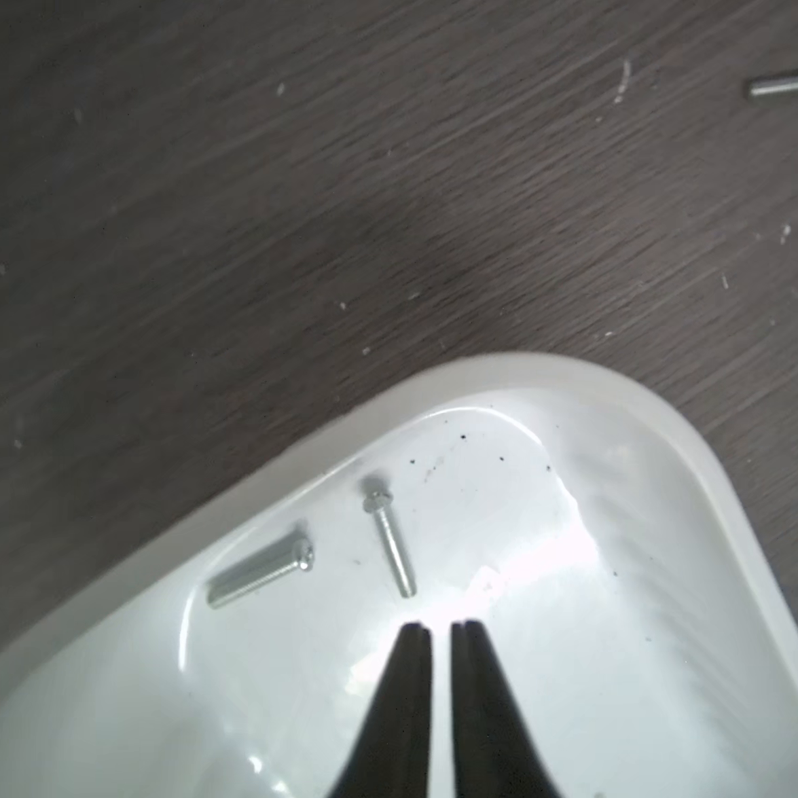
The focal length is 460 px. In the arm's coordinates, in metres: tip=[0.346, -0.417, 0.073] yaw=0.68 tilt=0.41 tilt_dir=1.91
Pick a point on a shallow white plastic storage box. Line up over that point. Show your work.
Shallow white plastic storage box: at (573, 528)
Going straight down, the gripper lands at: (408, 547)
Gap right in the image ≈ 0.055 m
Gap up in the image ≈ 0.003 m
Image right, in the arm's axes = (cos(yaw), sin(yaw)) = (cos(0.68), sin(0.68)) = (0.778, 0.629)
Image up, in the arm's axes = (-sin(yaw), cos(yaw)) = (-0.629, 0.778)
Move = gap right × image right + gap up × image up = 0.055 × (0.778, 0.629) + 0.003 × (-0.629, 0.778) = (0.041, 0.037) m
Target = tip + move = (0.346, -0.417) + (0.041, 0.037) = (0.387, -0.380) m
Distance to move = √(0.041² + 0.037²) = 0.055 m
Already lined up (within 0.02 m)? 0.055 ≥ 0.02, so no
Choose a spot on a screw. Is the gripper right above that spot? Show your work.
Screw: at (378, 499)
Going straight down, the gripper lands at: (408, 547)
Gap right in the image ≈ -0.009 m
Gap up in the image ≈ 0.015 m
Image right, in the arm's axes = (cos(yaw), sin(yaw)) = (cos(0.68), sin(0.68)) = (0.778, 0.629)
Image up, in the arm's axes = (-sin(yaw), cos(yaw)) = (-0.629, 0.778)
Move = gap right × image right + gap up × image up = -0.009 × (0.778, 0.629) + 0.015 × (-0.629, 0.778) = (-0.016, 0.006) m
Target = tip + move = (0.346, -0.417) + (-0.016, 0.006) = (0.330, -0.411) m
Distance to move = √((-0.016)² + 0.006²) = 0.017 m
Lined up (within 0.02 m)? 0.017 < 0.02, so yes
